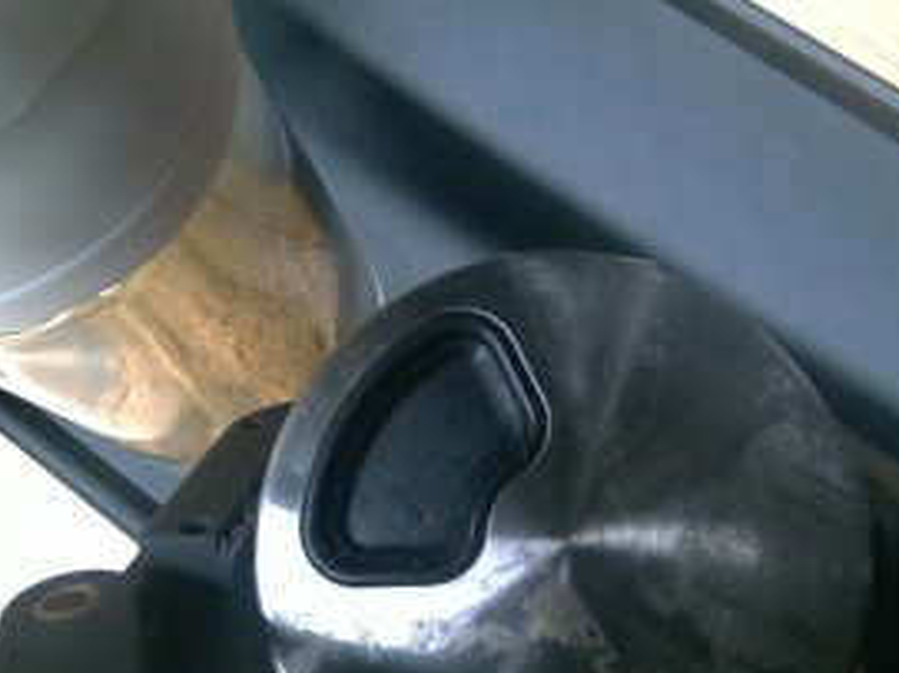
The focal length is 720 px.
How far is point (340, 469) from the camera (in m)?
0.073
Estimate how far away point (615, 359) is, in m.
0.073
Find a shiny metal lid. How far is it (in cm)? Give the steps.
Location: (568, 555)
Endpoints: (260, 522), (867, 522)
Size in pixels = 867 - 260 = 607 px
Real size ≈ 5.9 cm
Depth = focal length × real size / size in pixels = 720 × 5.9 / 607 = 7.0 cm
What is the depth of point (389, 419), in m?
0.074
